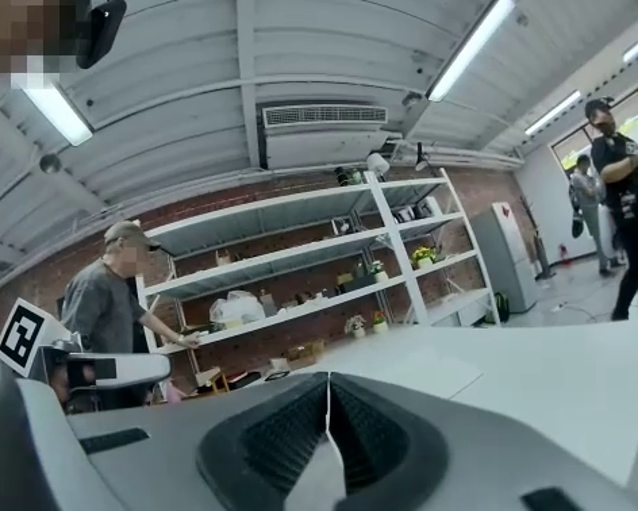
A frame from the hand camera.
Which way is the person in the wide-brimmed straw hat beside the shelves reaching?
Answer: The person beside the shelves is wearing a cap, not a straw hat, and is reaching to the right, towards the shelves.
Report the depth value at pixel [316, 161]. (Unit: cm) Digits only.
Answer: 237
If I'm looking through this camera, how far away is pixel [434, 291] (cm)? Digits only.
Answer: 236
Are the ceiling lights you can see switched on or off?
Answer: The ceiling lights are switched on.
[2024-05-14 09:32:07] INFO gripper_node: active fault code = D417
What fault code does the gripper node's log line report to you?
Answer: The log line reports fault code D417.
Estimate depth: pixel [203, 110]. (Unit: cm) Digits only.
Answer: 157
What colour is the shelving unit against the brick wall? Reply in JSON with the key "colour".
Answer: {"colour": "white"}
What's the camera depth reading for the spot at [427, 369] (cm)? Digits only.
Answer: 47
